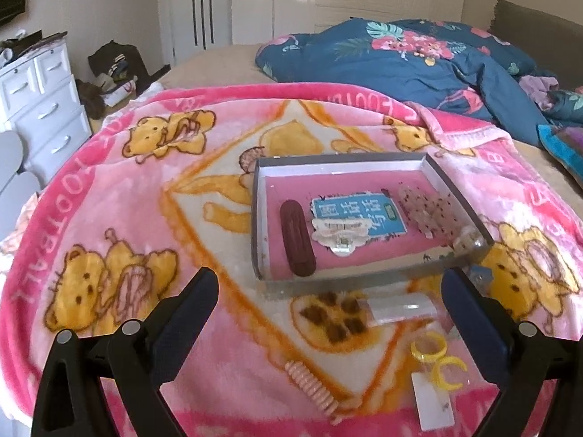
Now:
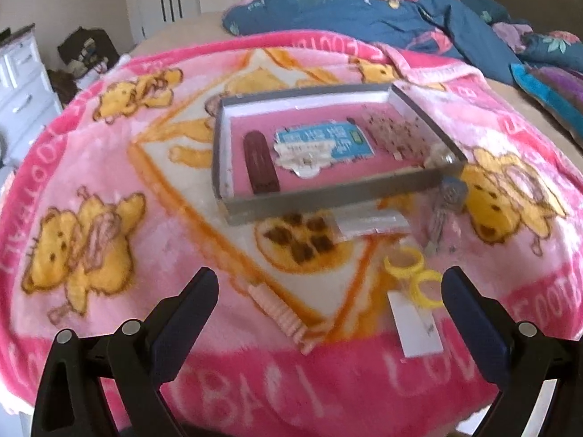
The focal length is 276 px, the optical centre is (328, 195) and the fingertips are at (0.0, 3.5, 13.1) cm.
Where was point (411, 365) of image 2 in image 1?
[425, 436]
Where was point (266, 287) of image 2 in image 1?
[302, 365]
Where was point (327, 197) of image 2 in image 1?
[362, 281]
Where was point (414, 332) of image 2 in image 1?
[431, 410]
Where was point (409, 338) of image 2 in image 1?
[427, 415]
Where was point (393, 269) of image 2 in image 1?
[419, 354]
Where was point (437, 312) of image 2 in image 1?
[453, 393]
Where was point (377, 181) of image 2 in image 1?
[409, 266]
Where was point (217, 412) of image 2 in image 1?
out of view
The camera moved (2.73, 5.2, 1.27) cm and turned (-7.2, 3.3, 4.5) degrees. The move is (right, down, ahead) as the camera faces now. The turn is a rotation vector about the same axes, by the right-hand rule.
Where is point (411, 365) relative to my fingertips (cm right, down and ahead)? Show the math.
Match in image 1: (425, 436)
Lens distortion: too large to triangulate
Depth by eye ≈ 19.1 cm
Right of the camera ≈ 7.0 cm
Down from the camera ≈ 14.2 cm
From the fingertips = (right, down, depth) - fingertips = (7.0, 14.2, 19.1) - (0.0, 3.5, 13.1) = (7.0, 10.7, 6.0) cm
Between the fingers? no
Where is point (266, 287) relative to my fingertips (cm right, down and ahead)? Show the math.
Match in image 1: (302, 365)
Lens distortion: too large to triangulate
Depth by eye ≈ 22.0 cm
Right of the camera ≈ -5.3 cm
Down from the camera ≈ 7.7 cm
From the fingertips = (right, down, depth) - fingertips = (-5.3, 7.7, 22.0) - (0.0, 3.5, 13.1) = (-5.3, 4.2, 8.9) cm
Between the fingers? no
